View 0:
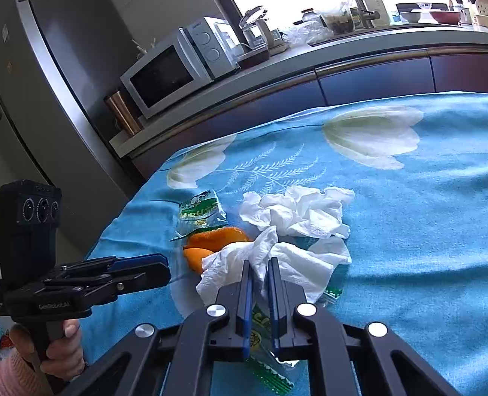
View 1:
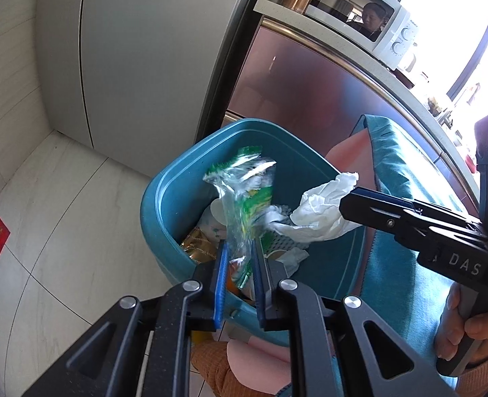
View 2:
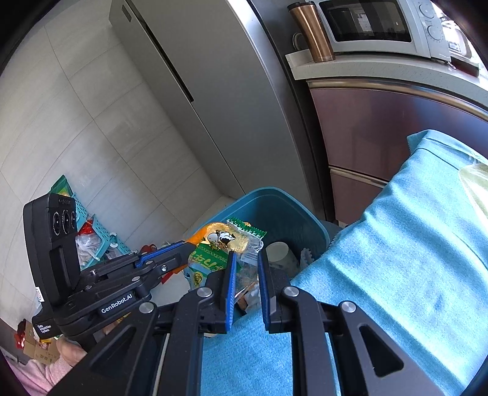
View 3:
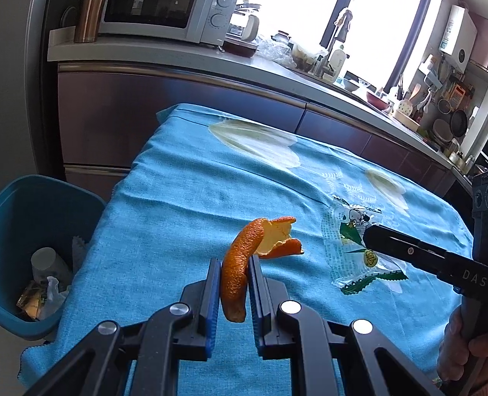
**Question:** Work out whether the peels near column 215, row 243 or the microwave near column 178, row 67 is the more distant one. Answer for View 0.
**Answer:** Probably the microwave.

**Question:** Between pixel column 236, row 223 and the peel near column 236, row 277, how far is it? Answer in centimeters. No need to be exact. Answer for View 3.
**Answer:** Looks like 12 centimetres.

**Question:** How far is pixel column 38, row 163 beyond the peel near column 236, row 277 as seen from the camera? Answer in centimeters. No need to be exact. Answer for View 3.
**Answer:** Roughly 35 centimetres farther from the camera.

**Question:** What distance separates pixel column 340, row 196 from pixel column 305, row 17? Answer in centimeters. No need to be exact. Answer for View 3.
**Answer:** I get 121 centimetres.

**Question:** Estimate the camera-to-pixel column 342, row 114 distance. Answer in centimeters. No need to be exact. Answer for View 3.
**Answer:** Roughly 71 centimetres from the viewpoint.

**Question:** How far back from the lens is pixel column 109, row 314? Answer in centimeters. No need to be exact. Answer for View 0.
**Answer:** It's about 21 centimetres away.

